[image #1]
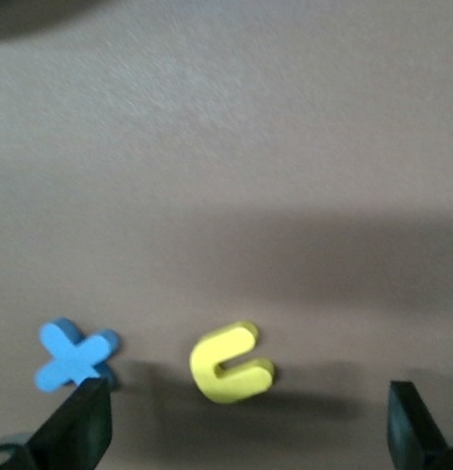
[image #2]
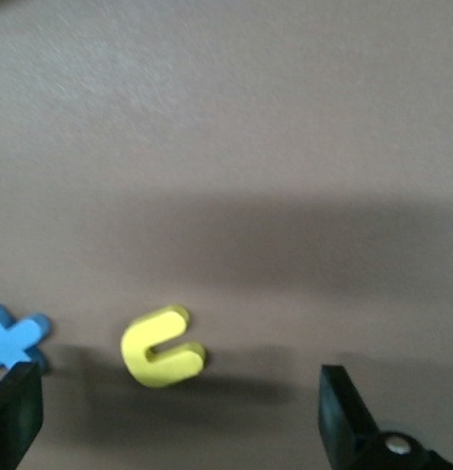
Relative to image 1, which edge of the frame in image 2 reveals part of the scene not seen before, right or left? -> right
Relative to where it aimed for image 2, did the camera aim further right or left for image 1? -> left
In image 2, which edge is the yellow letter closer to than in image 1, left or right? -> left
